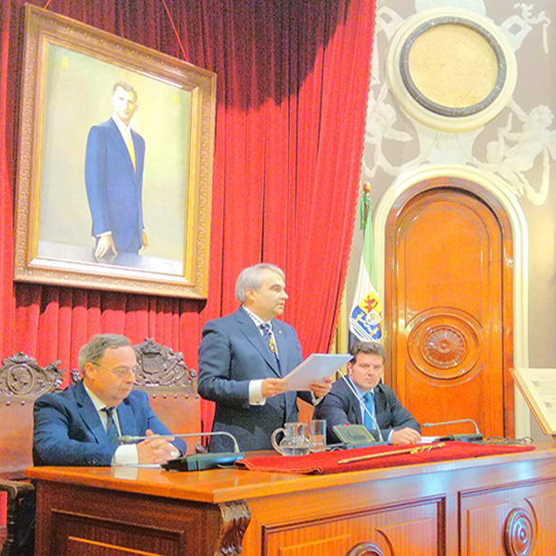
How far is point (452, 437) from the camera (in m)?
3.445
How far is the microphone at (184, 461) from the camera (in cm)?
231.2
